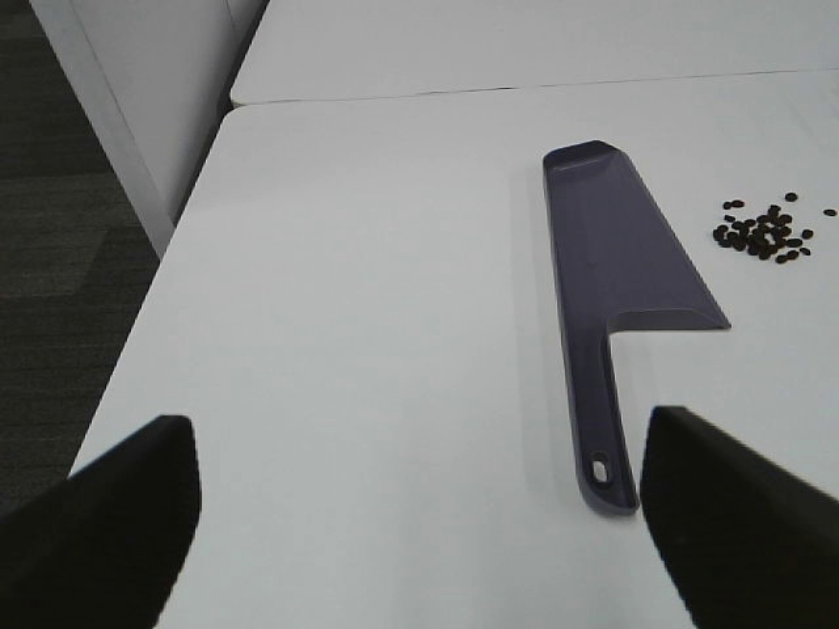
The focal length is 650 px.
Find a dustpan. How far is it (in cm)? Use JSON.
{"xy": [623, 290], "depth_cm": 46.9}
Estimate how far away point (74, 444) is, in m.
1.135
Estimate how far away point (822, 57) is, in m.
0.661
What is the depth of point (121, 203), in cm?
157.5
